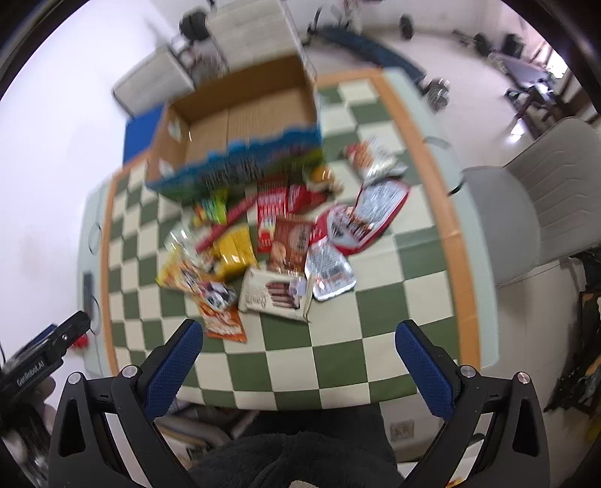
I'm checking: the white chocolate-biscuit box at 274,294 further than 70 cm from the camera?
No

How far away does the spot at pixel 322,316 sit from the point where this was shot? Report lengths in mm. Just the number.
354

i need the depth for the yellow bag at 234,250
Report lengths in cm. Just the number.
37.4

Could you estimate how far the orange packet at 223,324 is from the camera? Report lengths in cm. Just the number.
36.6

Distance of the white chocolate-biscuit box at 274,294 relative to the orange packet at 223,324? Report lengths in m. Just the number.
0.110

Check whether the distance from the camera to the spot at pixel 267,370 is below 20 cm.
No

